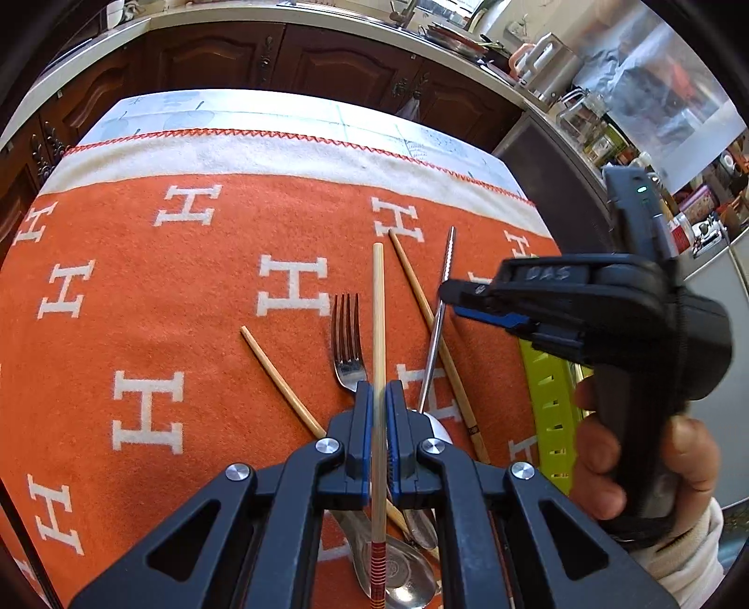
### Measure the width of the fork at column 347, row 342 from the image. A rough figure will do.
2cm.

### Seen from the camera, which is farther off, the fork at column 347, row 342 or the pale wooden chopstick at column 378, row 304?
The fork.

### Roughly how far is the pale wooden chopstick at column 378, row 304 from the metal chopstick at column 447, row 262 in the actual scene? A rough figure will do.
13cm.

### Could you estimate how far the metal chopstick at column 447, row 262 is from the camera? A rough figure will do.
24cm.

